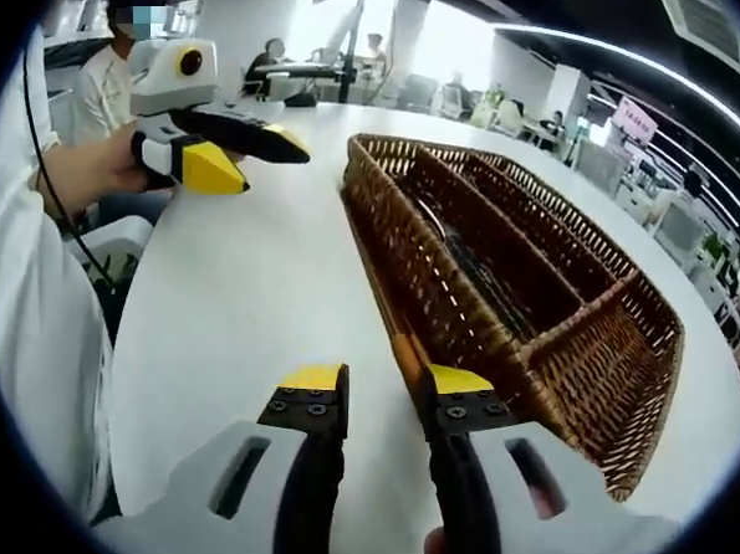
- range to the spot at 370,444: 4 in
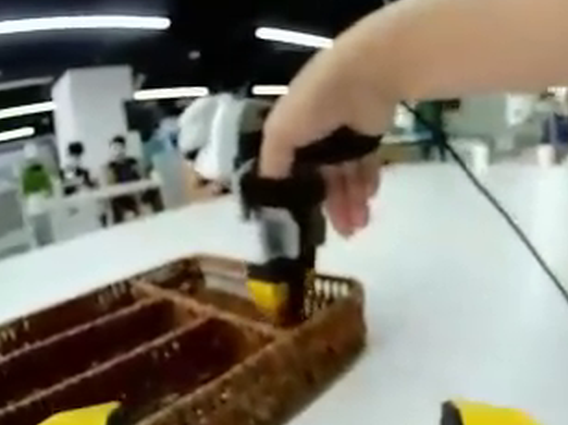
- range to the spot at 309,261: 12 in
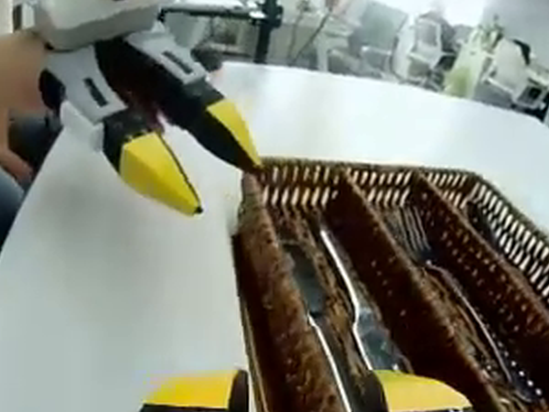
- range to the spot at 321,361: 7 in
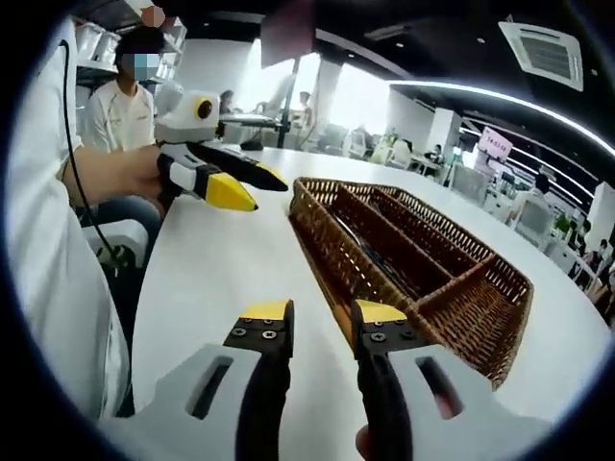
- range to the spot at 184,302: 5 in
